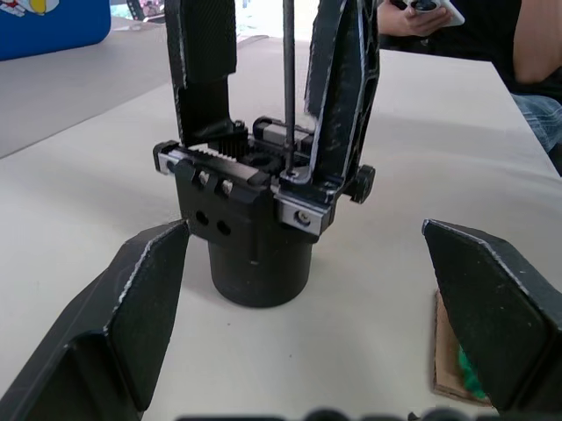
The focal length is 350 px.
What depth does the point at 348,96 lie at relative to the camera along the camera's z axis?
0.312 ft

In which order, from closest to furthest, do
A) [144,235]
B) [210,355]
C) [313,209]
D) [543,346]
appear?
[543,346] < [144,235] < [313,209] < [210,355]

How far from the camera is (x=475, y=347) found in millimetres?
77

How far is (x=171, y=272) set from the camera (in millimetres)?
85

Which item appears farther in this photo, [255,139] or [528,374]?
[255,139]

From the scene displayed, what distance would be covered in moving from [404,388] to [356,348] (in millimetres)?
22

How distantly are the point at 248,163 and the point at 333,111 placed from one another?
0.148ft

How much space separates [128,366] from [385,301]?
0.402 feet

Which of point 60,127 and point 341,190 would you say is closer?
point 341,190

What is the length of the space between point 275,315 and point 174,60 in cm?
10.9

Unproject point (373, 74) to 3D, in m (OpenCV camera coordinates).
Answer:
(0.026, -0.038, 0.098)

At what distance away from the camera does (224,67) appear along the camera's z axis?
13.0 cm

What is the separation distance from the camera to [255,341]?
14.0cm

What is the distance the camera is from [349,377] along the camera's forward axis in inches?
5.05

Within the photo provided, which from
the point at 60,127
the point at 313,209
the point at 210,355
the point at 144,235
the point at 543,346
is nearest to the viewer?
the point at 543,346

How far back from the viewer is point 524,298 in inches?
2.45

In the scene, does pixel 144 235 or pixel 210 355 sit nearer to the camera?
pixel 144 235

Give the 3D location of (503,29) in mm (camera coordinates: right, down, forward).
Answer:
(556, -451, 855)

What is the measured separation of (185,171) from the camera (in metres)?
0.12

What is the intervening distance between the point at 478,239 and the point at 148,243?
0.242 ft

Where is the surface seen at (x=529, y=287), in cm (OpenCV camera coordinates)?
(4.6, 1.5, 6.3)

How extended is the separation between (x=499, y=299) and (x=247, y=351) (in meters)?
0.10

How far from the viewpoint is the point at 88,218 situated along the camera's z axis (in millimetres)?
198
